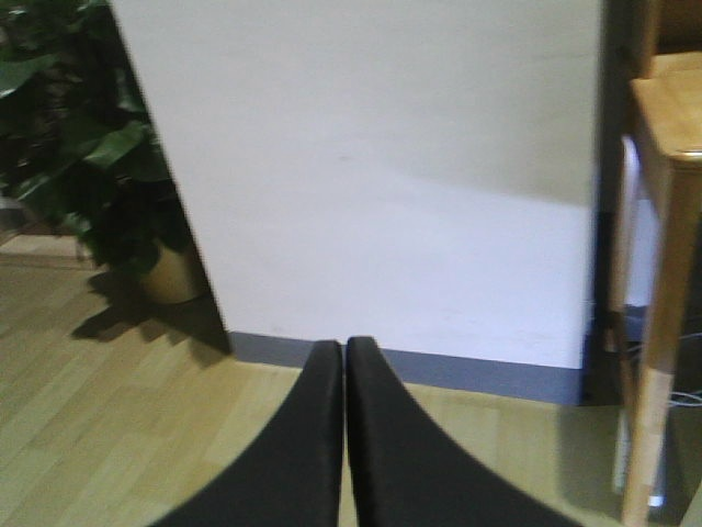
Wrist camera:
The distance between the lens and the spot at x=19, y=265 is 235.7 cm.
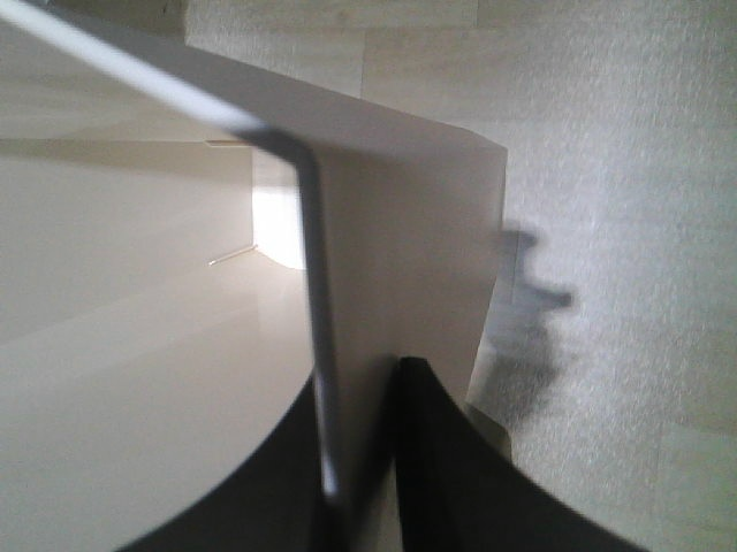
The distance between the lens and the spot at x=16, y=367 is 34.2 cm.
